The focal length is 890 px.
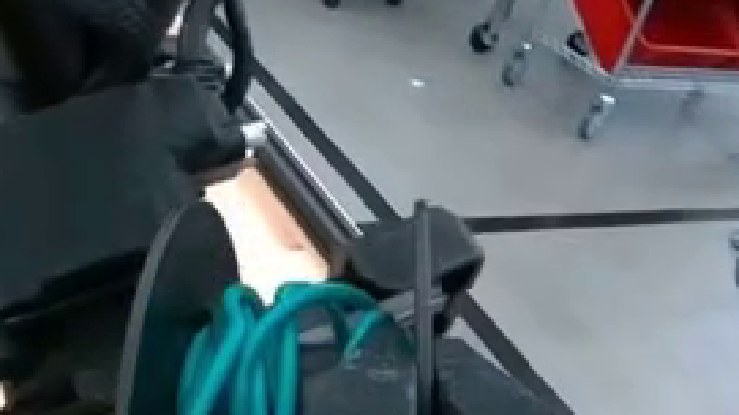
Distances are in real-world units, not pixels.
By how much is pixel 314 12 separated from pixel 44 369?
10.829ft

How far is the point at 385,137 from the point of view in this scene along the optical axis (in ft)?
8.518

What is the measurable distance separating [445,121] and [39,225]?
8.764 feet

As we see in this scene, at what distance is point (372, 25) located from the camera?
3443 mm

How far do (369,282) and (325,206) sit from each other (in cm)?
37.6

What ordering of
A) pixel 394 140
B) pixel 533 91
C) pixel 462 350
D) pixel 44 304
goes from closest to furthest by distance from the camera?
pixel 462 350
pixel 44 304
pixel 394 140
pixel 533 91

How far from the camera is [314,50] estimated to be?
3.053m

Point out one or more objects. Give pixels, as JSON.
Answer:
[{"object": "teal cord", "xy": [238, 391]}]

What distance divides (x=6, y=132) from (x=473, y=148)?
2560 millimetres

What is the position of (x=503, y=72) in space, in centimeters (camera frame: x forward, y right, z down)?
(336.0, 50.0, -51.0)

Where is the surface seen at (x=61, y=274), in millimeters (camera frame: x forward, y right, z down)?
(175, -62, 13)

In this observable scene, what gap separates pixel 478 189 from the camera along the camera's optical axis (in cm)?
248.0

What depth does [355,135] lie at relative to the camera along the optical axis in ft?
8.408

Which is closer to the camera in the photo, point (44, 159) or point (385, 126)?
point (44, 159)

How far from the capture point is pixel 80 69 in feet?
0.648

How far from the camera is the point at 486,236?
225.5 cm

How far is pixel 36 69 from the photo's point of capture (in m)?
0.200

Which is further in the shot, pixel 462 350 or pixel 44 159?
pixel 44 159
